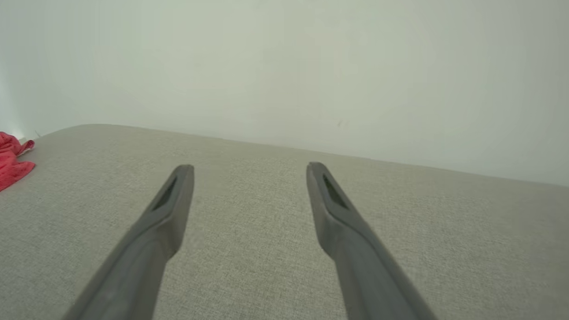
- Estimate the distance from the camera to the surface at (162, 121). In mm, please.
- Approx. 720 mm
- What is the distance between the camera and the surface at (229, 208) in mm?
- Approx. 297 mm
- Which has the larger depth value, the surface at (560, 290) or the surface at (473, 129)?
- The surface at (473, 129)
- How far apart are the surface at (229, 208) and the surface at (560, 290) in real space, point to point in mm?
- Approx. 287 mm
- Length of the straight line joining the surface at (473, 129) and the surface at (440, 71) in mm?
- Approx. 119 mm
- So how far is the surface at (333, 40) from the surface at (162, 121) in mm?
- Approx. 467 mm
